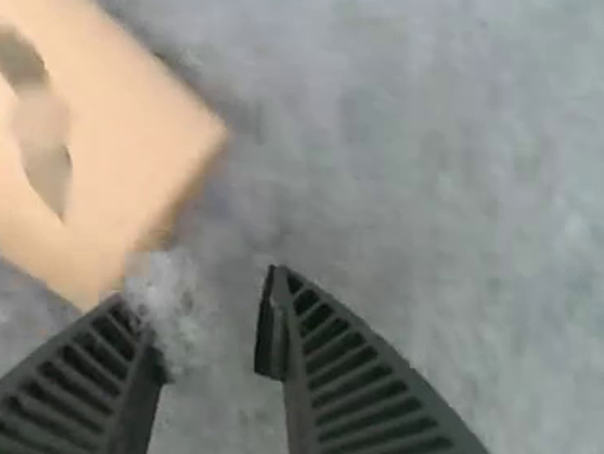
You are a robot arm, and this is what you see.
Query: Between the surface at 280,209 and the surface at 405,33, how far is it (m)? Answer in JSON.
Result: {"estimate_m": 0.073}
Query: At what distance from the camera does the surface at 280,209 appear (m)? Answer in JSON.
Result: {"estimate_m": 0.205}
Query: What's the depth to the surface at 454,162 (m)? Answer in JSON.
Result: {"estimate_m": 0.219}
